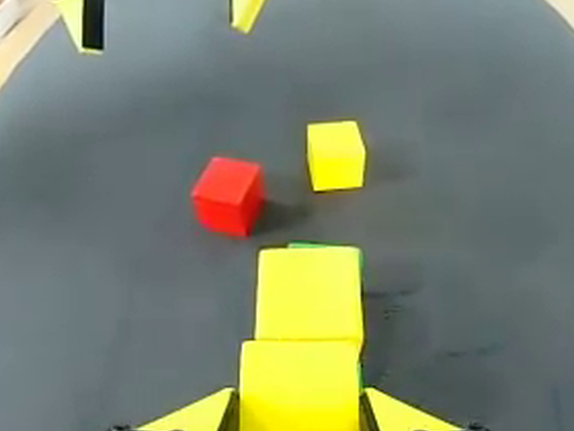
Query: Which way do you tap the red cube at [230, 189], left or right in this view, to close the gap between it and the yellow cube at [335, 148]?
Result: Right
Query: If the red cube at [230, 189] is pushed straight away from the yellow cube at [335, 148], which way does the red cube at [230, 189] slide in the image, right or left?
Result: Left
